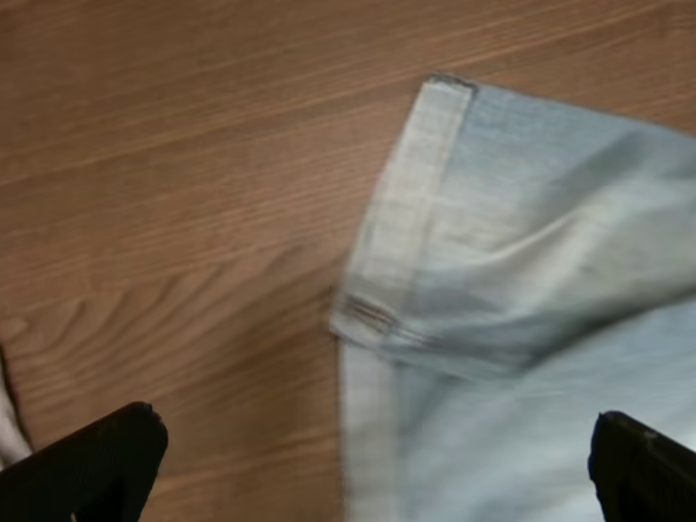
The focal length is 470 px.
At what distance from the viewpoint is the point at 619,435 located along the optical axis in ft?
0.27

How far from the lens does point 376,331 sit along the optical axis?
1.027 ft

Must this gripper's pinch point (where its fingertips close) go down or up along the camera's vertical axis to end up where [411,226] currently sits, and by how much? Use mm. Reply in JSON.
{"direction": "up", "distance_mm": 57}

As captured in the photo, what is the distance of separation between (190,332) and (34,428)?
0.377 ft

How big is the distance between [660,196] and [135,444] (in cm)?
35.4

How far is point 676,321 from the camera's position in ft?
1.01

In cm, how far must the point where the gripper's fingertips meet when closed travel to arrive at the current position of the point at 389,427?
22.7

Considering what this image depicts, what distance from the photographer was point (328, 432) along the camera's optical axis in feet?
1.01

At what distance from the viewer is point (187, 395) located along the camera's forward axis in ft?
1.02

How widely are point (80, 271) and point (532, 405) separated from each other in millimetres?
313

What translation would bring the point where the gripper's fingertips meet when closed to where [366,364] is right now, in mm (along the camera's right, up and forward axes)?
(7, -34, 216)

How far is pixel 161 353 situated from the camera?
314 mm

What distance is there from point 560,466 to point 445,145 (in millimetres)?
229

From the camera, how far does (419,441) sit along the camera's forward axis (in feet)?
1.01

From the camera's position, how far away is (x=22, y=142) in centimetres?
32.8

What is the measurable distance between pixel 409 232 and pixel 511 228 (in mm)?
70

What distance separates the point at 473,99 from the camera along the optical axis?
325 mm

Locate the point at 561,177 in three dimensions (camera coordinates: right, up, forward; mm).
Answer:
(149, 58, 319)

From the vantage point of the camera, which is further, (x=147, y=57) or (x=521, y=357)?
(x=147, y=57)

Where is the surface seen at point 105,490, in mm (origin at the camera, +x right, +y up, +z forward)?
(-41, -39, 81)

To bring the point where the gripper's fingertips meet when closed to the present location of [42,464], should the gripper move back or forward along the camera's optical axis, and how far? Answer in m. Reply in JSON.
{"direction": "back", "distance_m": 0.026}

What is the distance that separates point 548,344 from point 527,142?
14.0 centimetres

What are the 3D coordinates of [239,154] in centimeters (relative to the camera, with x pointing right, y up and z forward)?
(-7.3, 7.2, 32.5)
